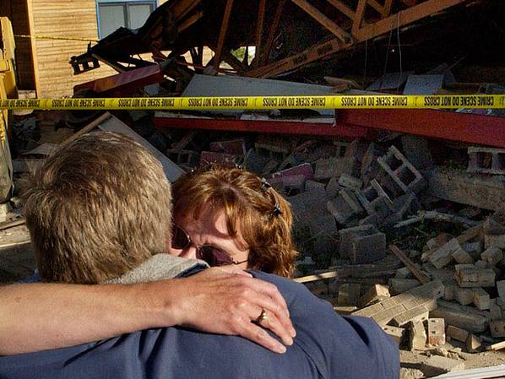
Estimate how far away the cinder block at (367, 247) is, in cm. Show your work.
Edge pixels: (351, 248), (387, 248)
Actual size ≈ 30.1 cm
Apparent size = 387 - 351 = 36 px
Focal length ≈ 730 px
Depth = focal length × actual size / apparent size = 730 × 30.1 / 36 = 610.4 cm
